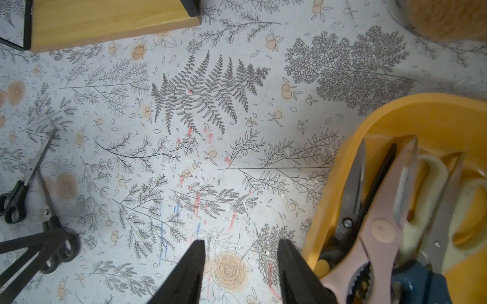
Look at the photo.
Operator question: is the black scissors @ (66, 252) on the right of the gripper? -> No.
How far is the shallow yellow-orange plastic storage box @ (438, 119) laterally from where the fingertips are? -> 5.6 inches to the right.
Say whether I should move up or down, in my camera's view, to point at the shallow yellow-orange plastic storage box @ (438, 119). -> Up.
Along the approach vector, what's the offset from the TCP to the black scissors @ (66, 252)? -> Around 3.4 inches.
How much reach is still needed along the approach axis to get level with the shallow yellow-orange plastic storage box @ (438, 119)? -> Around 2.3 inches.
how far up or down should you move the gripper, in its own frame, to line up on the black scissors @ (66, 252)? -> 5.2 inches down.
